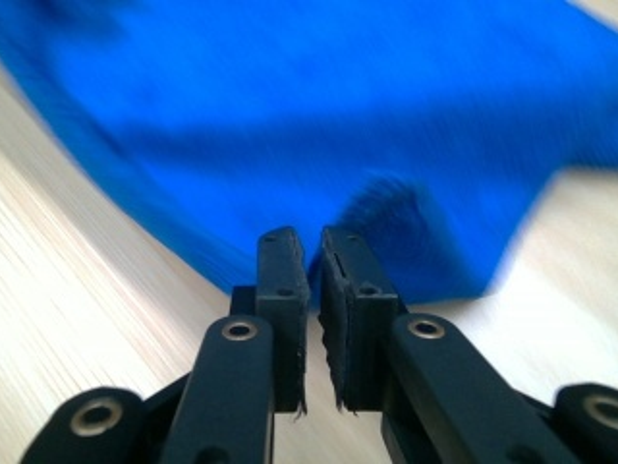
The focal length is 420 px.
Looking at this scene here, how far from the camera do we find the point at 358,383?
0.076 metres

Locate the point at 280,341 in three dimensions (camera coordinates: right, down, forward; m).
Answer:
(-0.005, 0.019, 0.073)

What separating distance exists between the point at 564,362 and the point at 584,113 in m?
0.101

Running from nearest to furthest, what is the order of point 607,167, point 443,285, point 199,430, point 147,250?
point 199,430, point 443,285, point 147,250, point 607,167

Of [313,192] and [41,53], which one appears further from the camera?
[41,53]

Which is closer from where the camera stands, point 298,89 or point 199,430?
point 199,430

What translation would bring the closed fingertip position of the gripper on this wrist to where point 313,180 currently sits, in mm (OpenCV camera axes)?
(3, -28, 63)

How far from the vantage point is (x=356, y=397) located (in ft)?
0.250

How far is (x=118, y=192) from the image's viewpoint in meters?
0.166

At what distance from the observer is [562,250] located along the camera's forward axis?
0.549 feet

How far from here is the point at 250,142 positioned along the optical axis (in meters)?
0.179

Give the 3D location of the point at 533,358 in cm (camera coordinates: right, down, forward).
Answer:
(7.6, 4.3, 14.8)

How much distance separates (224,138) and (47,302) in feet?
0.313

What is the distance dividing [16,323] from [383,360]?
13.9cm

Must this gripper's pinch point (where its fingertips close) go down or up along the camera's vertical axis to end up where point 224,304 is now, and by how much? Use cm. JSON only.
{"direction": "down", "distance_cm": 2.0}

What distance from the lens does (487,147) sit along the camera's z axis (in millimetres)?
178

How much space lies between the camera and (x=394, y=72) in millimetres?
195

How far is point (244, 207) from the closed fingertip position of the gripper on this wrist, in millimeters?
64

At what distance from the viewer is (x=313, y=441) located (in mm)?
133

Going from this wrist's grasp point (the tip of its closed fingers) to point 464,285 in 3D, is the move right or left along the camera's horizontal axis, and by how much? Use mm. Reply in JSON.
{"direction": "right", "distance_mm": 53}

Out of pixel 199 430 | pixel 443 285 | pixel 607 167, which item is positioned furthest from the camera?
pixel 607 167

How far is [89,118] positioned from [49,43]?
0.061 m

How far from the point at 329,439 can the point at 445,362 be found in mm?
87

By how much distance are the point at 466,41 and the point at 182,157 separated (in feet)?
0.477

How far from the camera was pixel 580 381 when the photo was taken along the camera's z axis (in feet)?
0.479

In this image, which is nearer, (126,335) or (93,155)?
(126,335)

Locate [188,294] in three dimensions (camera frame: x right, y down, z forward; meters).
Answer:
(-0.045, 0.023, 0.152)
